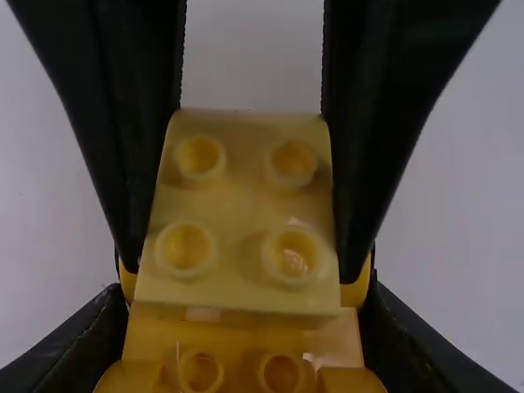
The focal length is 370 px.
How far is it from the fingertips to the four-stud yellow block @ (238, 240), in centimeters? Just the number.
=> 3.8
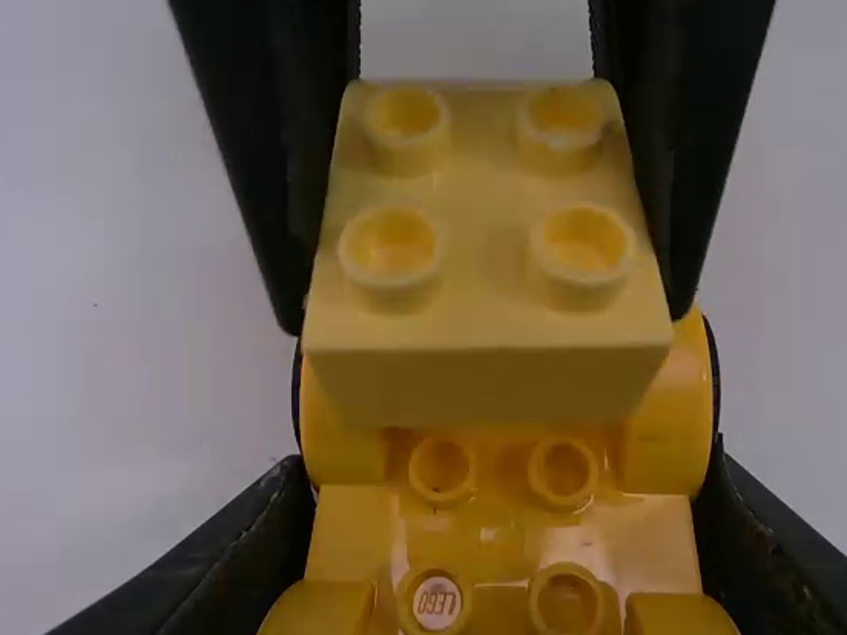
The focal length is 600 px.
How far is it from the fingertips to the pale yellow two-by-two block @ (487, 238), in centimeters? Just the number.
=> 5.0
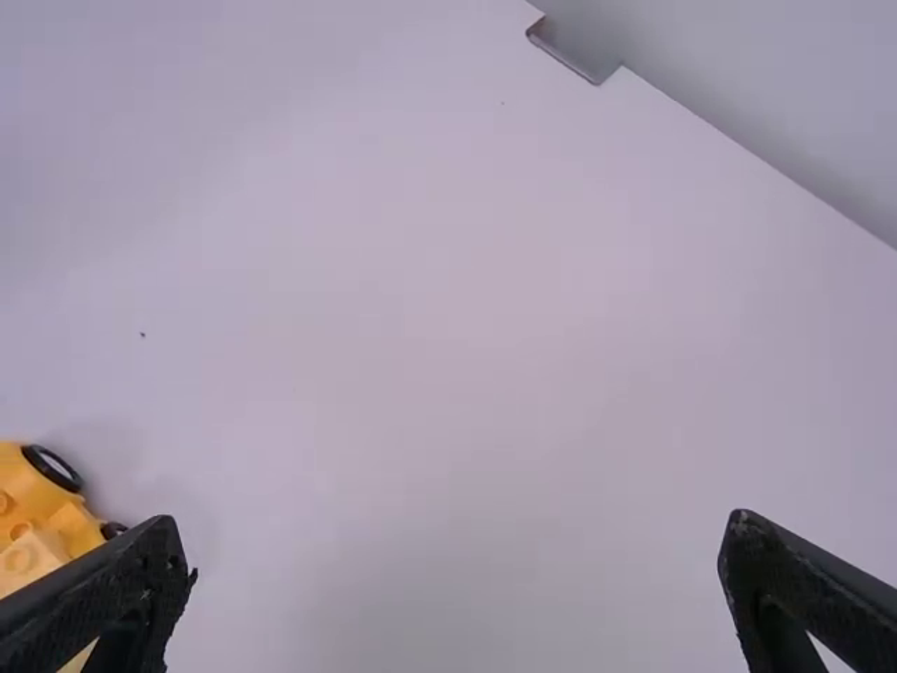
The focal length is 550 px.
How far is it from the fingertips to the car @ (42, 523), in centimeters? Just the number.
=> 20.5
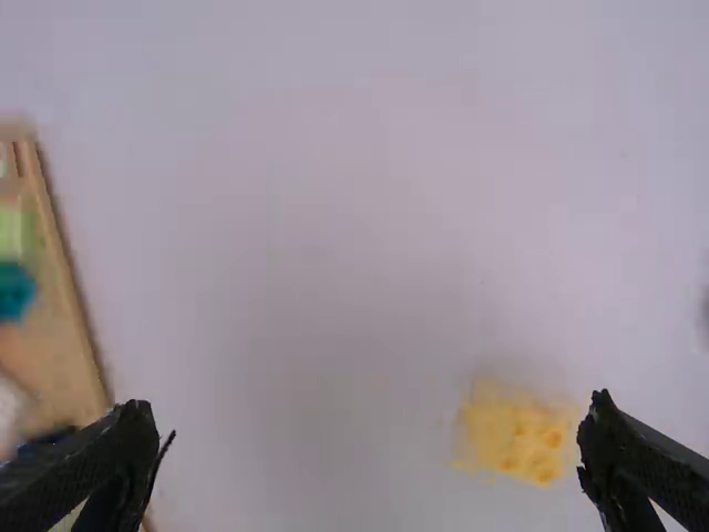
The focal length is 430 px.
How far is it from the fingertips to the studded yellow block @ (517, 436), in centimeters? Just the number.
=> 13.2
